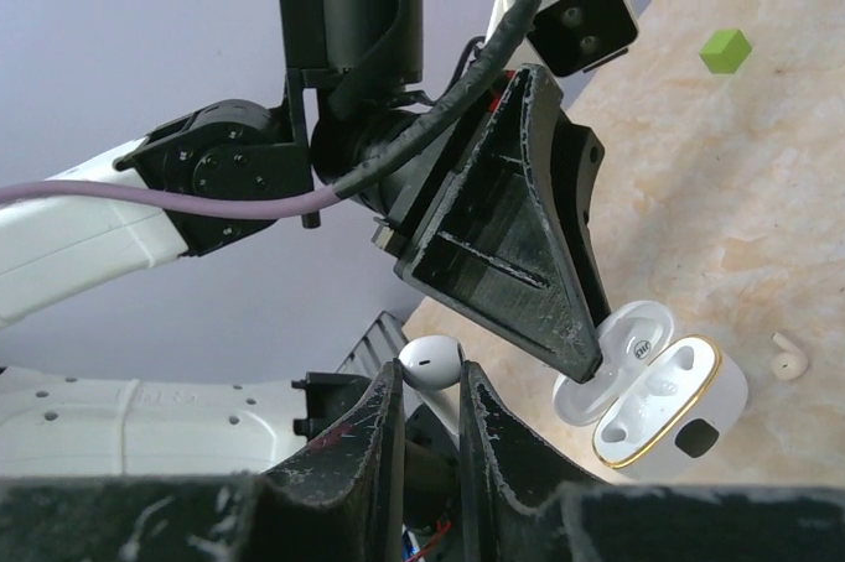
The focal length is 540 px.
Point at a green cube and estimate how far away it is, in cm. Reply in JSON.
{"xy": [726, 50], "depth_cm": 44.6}
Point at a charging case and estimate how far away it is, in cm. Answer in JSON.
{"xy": [661, 399], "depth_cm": 17.4}
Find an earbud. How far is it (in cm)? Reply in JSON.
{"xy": [430, 355], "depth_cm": 14.2}
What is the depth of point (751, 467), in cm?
29.3
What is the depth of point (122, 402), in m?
0.33
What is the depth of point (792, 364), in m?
0.29
